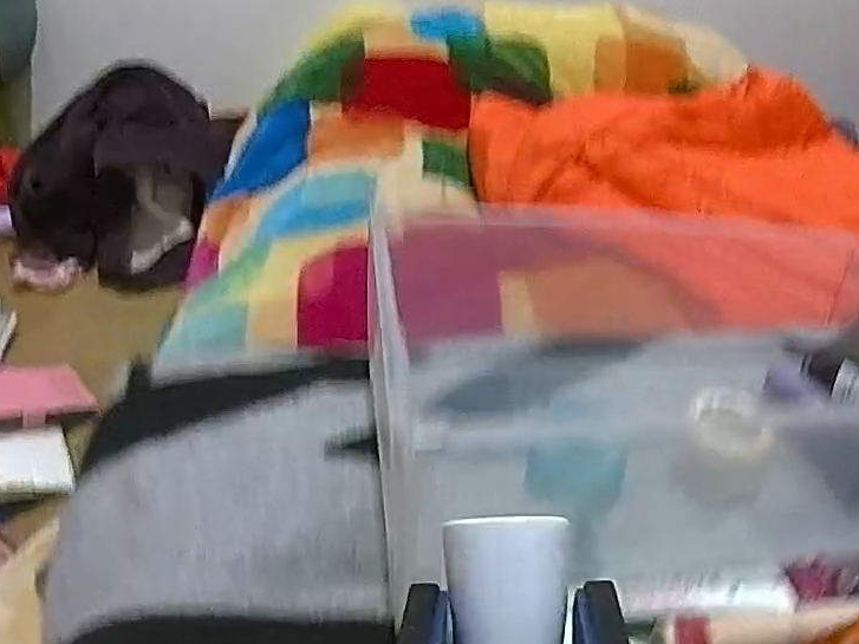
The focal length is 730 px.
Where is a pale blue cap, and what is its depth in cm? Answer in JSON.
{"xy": [507, 600], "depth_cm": 10.8}
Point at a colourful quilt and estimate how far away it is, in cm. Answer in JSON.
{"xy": [398, 132], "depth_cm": 77.2}
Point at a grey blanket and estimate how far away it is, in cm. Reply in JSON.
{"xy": [209, 534], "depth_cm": 23.9}
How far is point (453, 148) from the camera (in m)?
0.768
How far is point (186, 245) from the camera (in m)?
0.863
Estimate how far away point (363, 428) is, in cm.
28.9
